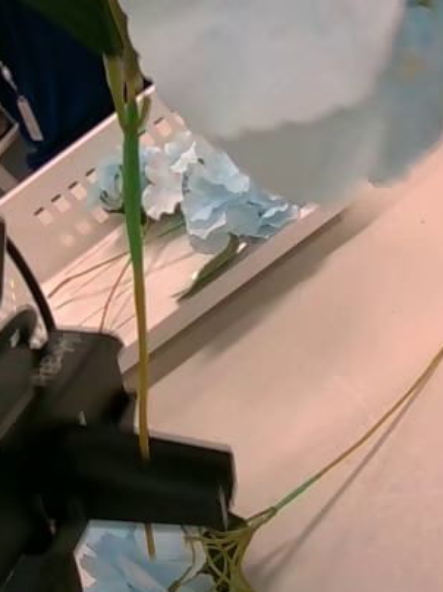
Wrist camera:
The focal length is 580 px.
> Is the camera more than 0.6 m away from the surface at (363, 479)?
no
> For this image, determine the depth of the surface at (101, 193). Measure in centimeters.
65.1
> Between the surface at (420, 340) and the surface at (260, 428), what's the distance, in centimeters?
13.7
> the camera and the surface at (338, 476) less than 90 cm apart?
yes
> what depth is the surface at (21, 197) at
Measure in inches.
26.6
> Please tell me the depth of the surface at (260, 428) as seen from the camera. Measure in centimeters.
44.0
